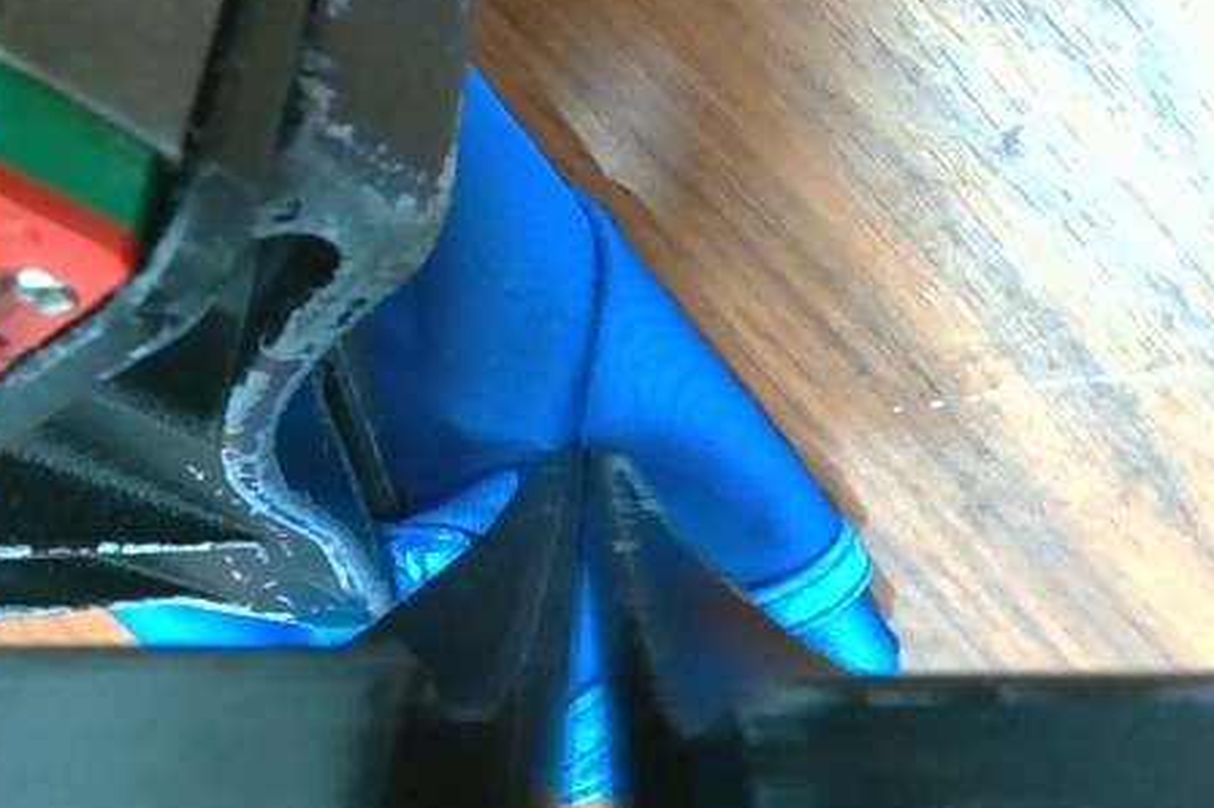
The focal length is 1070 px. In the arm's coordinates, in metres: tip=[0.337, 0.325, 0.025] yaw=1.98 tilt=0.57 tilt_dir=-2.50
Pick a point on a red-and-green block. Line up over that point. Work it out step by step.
Red-and-green block: pixel (1, 139)
Where the gripper would land: (591, 441)
Gap right in the image ≈ -0.005 m
Gap up in the image ≈ 0.060 m
Image right, in the arm's axes = (cos(yaw), sin(yaw)) = (cos(1.98), sin(1.98)) = (-0.398, 0.917)
Image up, in the arm's axes = (-sin(yaw), cos(yaw)) = (-0.917, -0.398)
Move = gap right × image right + gap up × image up = -0.005 × (-0.398, 0.917) + 0.060 × (-0.917, -0.398) = (-0.053, -0.028) m
New position = tip + move = (0.337, 0.325) + (-0.053, -0.028) = (0.284, 0.297) m
Length of the move = √((-0.053)² + (-0.028)²) = 0.060 m
Lined up to begin with (within 0.02 m)? 0.060 ≥ 0.02, so no
